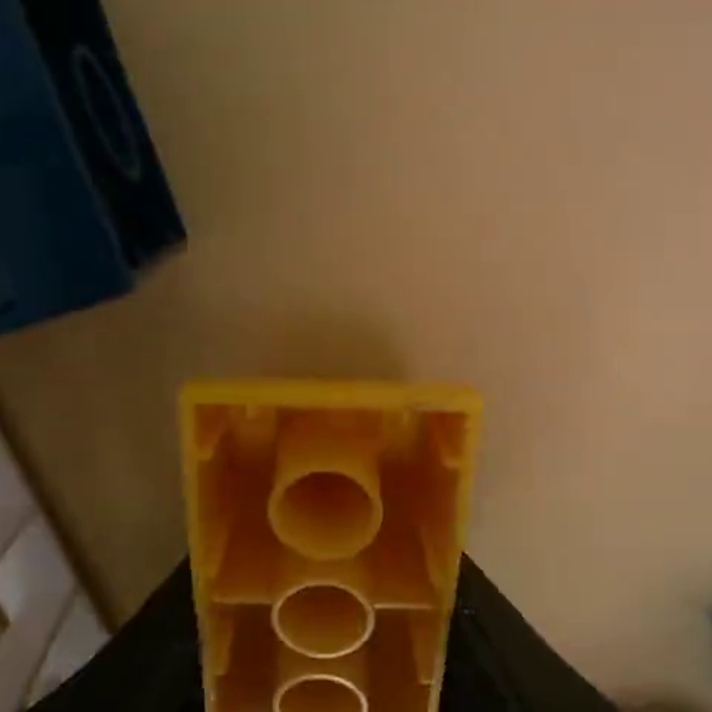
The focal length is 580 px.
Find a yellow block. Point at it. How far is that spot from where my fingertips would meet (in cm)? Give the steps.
Where the fingertips would meet: pixel (324, 571), depth: about 9.5 cm
Yellow block: pixel (324, 565), depth: about 6.9 cm
Ahead = object depth - fingertip depth = 6.9 - 9.5 = -2.6 cm
Right of the fingertips: about 0.0 cm
Down from the fingertips: about -1.0 cm
Straight-line distance = sqrt(ahead^2 + right^2 + down^2) = sqrt((-2.6)^2 + 0.0^2 + (-1.0)^2) = 2.8 cm
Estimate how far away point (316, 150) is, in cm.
7.4
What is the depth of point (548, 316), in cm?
8.0
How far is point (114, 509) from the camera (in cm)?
9.7
